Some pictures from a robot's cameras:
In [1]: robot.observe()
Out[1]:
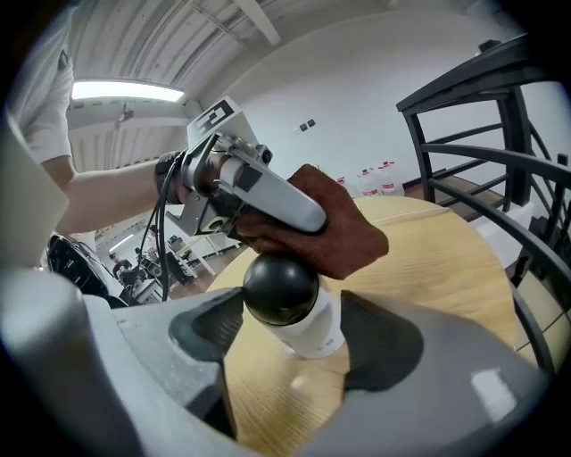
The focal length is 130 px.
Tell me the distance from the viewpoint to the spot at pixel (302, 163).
about 5.7 ft

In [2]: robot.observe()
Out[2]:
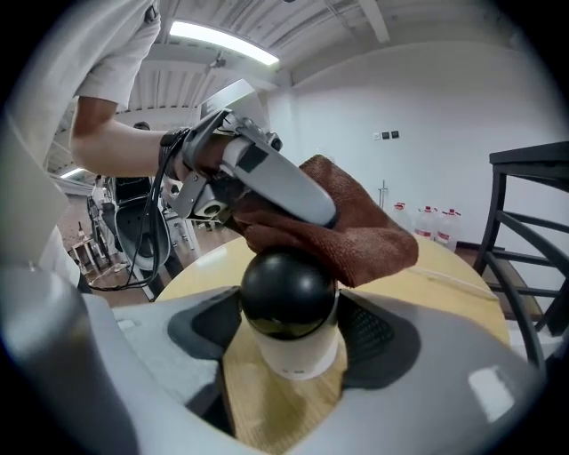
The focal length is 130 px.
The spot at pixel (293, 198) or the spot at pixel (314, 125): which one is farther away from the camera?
the spot at pixel (314, 125)

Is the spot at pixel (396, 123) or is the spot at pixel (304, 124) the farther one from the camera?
the spot at pixel (304, 124)

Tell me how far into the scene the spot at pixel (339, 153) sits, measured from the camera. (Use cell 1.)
about 5.0 ft

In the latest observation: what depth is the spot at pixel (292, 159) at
about 6.4 ft

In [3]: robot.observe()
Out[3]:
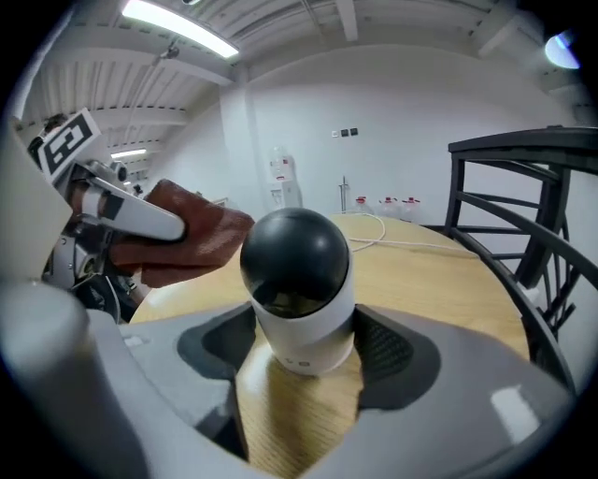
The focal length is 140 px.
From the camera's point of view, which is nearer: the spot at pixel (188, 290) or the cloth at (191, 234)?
the cloth at (191, 234)

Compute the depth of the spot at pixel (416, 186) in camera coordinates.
about 4.4 ft

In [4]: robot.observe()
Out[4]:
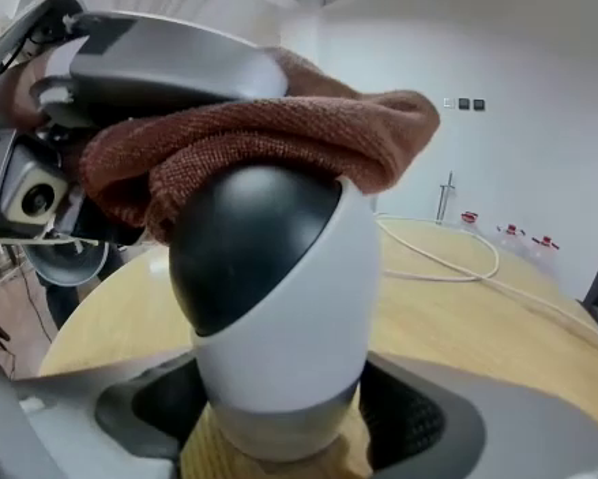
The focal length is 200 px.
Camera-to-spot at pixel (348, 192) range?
about 0.2 ft

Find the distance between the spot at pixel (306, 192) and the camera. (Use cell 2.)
about 0.3 ft

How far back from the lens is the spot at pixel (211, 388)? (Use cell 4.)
about 0.2 ft

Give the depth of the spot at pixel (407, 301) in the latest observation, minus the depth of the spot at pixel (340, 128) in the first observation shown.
-4.0 ft

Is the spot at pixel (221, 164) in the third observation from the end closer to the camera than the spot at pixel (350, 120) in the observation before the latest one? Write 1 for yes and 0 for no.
1

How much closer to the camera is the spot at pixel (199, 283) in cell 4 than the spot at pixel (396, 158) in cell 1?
4.1 ft

